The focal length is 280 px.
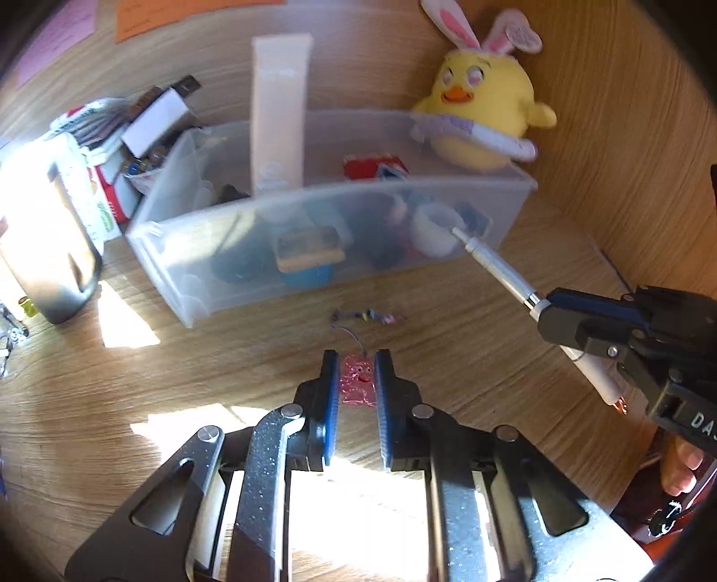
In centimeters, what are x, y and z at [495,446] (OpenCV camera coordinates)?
(3.8, 4.4, 6.1)

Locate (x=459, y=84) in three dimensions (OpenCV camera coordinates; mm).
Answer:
(121, -247, 247)

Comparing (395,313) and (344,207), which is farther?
(395,313)

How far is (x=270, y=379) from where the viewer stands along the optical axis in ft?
0.45

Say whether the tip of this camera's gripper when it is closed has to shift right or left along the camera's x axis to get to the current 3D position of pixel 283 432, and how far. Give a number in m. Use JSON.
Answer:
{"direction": "left", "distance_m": 0.021}

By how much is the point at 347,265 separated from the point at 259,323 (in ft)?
0.21

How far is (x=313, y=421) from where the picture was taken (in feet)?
0.25

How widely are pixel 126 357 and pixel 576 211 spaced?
0.49 metres

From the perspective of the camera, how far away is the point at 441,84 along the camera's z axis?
27.2 cm

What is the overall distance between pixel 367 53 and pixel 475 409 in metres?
0.41

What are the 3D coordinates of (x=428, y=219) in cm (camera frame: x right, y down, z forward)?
(4.2, -4.3, 16.0)

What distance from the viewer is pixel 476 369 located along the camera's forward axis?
14.9cm

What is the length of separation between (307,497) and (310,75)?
1.332ft

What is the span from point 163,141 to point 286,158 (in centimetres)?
18.5

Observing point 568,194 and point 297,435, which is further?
point 568,194

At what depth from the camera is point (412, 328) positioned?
0.17 m

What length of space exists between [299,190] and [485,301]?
0.475ft

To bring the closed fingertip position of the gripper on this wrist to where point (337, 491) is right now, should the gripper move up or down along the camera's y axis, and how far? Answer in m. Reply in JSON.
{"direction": "down", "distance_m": 0.059}

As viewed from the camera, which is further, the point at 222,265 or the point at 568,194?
the point at 568,194

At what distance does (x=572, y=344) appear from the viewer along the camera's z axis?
0.09 m

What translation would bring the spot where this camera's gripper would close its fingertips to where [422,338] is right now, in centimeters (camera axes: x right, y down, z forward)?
(3.9, -0.5, 3.1)

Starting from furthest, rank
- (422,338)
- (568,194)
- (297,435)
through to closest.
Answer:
(568,194) → (422,338) → (297,435)

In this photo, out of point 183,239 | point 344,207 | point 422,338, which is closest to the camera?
point 183,239

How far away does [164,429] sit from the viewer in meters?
0.11

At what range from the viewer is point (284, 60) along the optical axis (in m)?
0.10

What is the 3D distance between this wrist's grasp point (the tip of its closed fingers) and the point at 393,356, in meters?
0.03

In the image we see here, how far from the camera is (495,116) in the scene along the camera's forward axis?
238 mm
